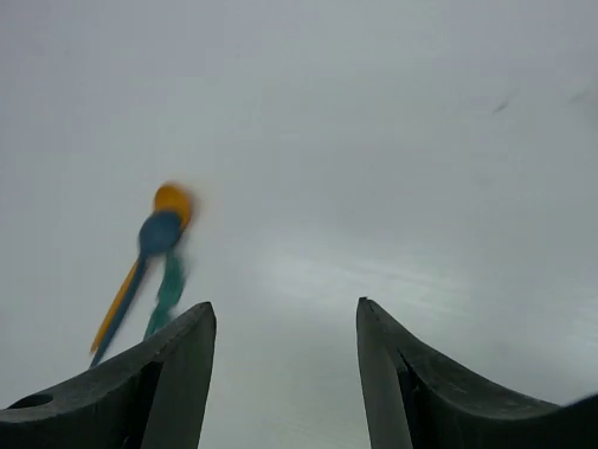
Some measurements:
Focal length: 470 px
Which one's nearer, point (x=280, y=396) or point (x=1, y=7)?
point (x=280, y=396)

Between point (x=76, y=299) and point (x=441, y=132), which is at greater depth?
point (x=76, y=299)

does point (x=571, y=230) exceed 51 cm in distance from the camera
nope

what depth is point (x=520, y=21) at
32.1 cm

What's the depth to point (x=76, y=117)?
51.3 cm

